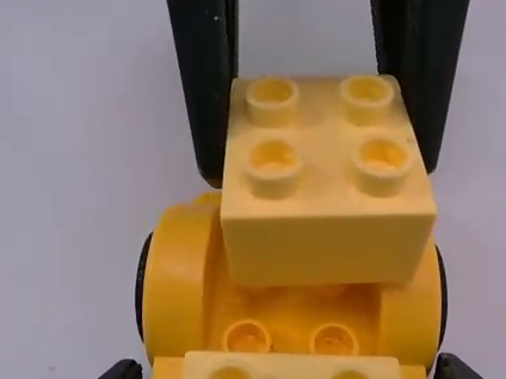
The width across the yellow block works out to 3.1 centimetres.
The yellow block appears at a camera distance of 7.2 centimetres.
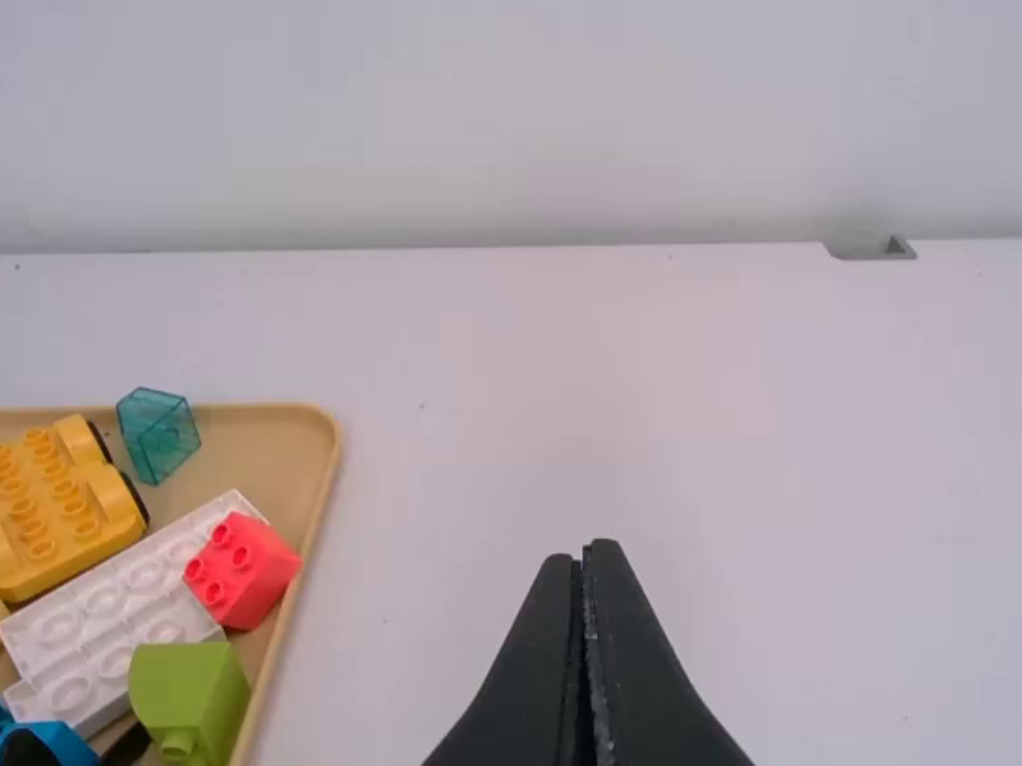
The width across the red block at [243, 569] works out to 3.7 centimetres.
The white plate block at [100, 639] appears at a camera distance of 26.8 centimetres.
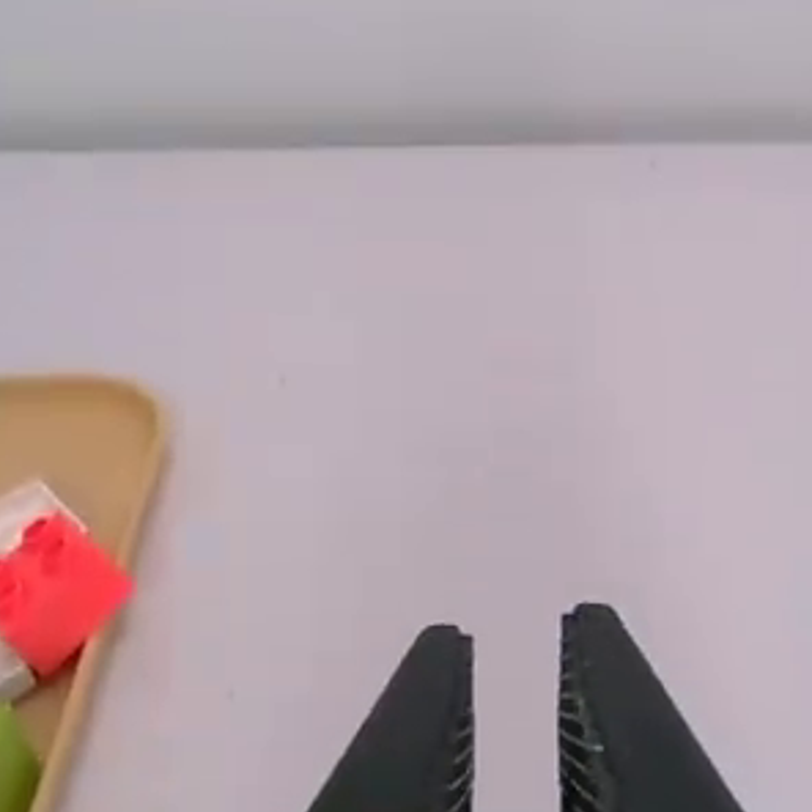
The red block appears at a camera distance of 29.1 centimetres.
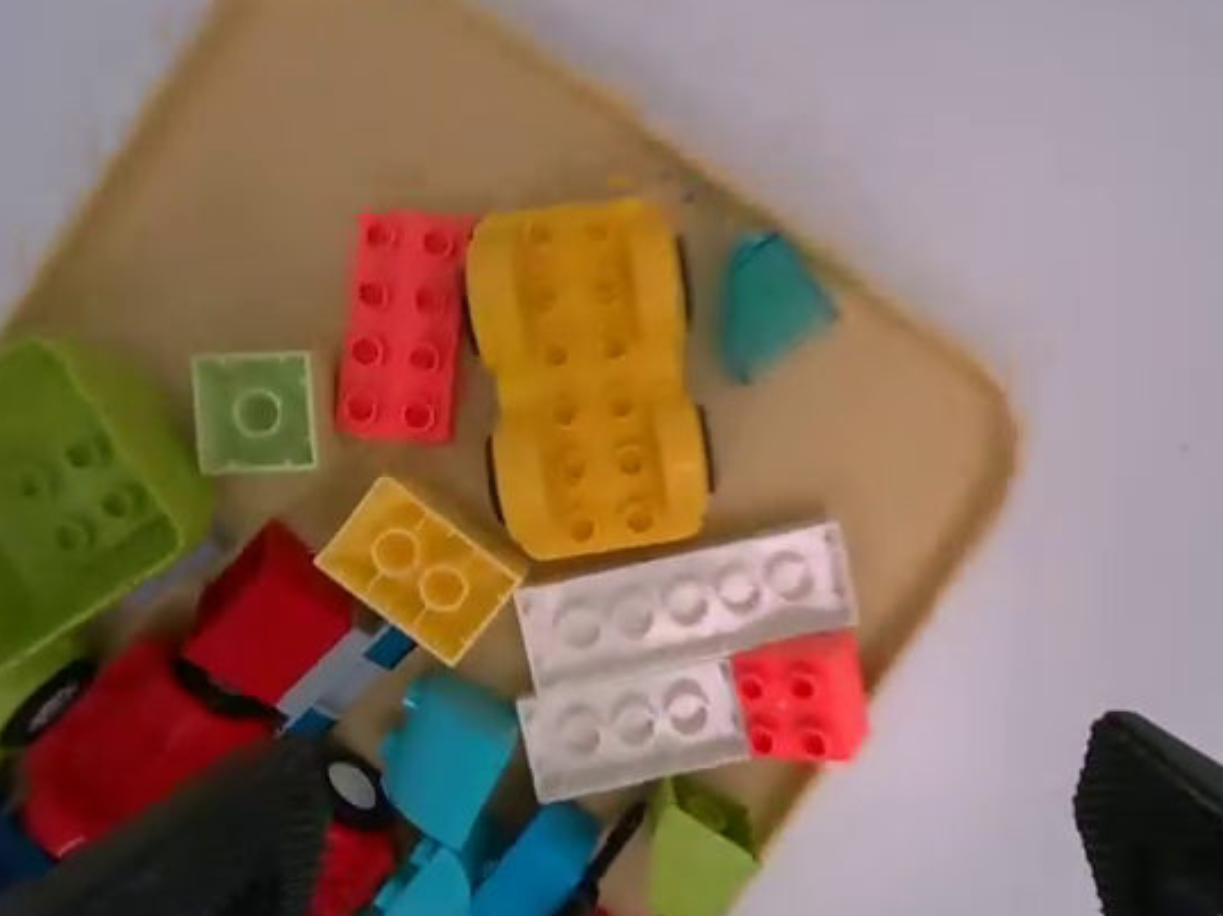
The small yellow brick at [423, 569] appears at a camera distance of 25.3 centimetres.
